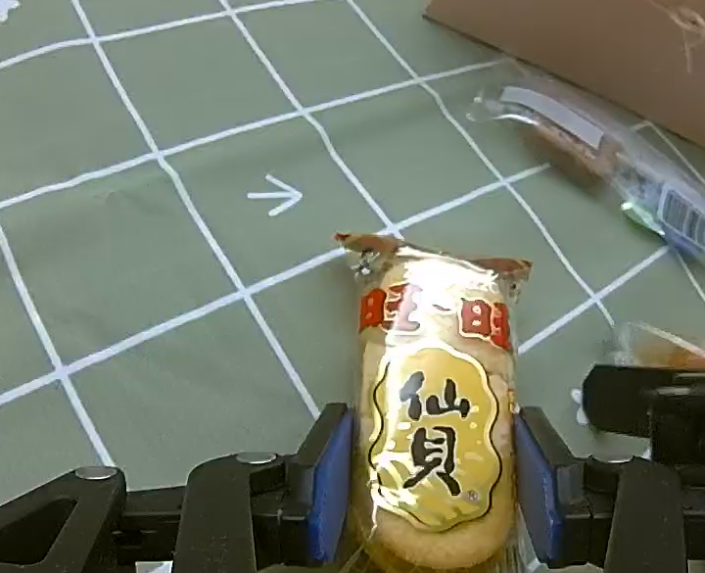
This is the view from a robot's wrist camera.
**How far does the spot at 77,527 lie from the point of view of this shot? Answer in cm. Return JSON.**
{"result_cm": 8.1}

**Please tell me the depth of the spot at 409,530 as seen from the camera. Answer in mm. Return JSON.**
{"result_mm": 135}

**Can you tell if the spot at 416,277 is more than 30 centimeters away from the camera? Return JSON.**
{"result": false}

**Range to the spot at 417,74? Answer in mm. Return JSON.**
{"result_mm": 253}

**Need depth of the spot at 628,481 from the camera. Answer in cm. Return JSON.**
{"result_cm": 9.2}

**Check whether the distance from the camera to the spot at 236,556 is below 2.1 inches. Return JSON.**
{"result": false}

